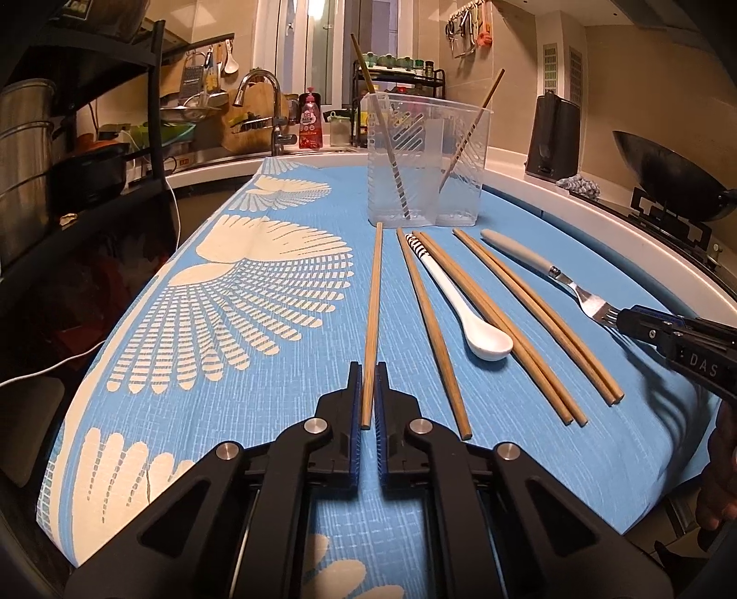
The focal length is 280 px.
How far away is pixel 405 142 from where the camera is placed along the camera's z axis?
277 millimetres

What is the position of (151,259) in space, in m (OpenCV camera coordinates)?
(-0.666, -0.124, 0.672)

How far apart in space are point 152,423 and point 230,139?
1.270 m

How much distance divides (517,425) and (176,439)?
148mm

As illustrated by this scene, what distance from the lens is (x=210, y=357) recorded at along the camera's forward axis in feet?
0.436

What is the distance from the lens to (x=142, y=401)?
0.099 meters

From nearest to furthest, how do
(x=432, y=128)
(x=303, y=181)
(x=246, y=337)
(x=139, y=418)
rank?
(x=139, y=418)
(x=246, y=337)
(x=432, y=128)
(x=303, y=181)

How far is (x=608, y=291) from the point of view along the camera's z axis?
0.213 metres

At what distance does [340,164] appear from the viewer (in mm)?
698

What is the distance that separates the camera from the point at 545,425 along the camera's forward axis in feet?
0.334

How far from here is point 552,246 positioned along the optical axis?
0.301 meters

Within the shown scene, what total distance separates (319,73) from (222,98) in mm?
488

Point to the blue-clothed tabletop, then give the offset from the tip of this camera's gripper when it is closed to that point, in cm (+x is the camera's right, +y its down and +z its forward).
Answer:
(277, 415), offset (-4.0, 1.5, -2.0)

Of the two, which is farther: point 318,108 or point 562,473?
point 318,108

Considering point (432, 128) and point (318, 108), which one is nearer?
point (432, 128)

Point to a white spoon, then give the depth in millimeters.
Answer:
(485, 339), 141 millimeters

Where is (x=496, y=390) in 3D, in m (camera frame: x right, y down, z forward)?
(0.062, 0.044, 0.124)

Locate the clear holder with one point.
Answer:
[426,159]

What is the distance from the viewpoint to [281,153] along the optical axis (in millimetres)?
1021

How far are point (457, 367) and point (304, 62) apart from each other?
1.513 metres
